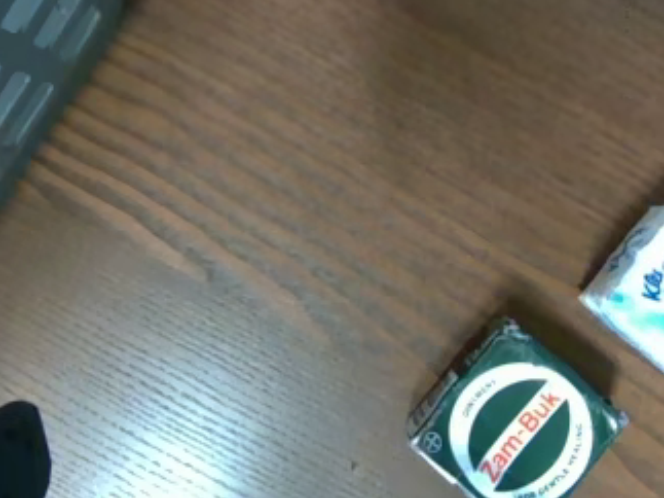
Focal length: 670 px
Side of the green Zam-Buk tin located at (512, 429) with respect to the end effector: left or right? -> right
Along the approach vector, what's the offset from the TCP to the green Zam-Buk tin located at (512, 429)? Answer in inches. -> 4.9
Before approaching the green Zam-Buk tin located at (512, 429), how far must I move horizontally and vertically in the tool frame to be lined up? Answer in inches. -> 2.3 to the right, then 4.7 down
